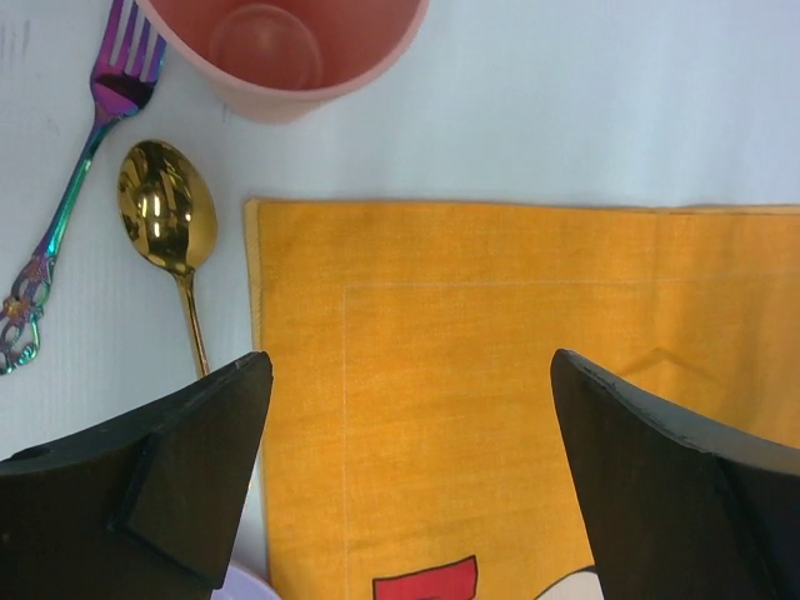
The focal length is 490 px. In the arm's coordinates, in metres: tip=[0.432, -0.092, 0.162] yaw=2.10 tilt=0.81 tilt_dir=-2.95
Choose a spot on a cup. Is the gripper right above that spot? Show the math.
Cup: pixel (281, 44)
Where the gripper would land: (332, 307)
Gap right in the image ≈ -0.024 m
Gap up in the image ≈ 0.139 m
Image right, in the arm's axes = (cos(yaw), sin(yaw)) = (cos(2.10), sin(2.10)) = (-0.505, 0.863)
Image up, in the arm's axes = (-sin(yaw), cos(yaw)) = (-0.863, -0.505)
Move = gap right × image right + gap up × image up = -0.024 × (-0.505, 0.863) + 0.139 × (-0.863, -0.505) = (-0.108, -0.091) m
New position = tip + move = (0.432, -0.092) + (-0.108, -0.091) = (0.324, -0.183) m
Length of the move = √((-0.108)² + (-0.091)²) = 0.141 m
Lined up (within 0.02 m)? 0.141 ≥ 0.02, so no
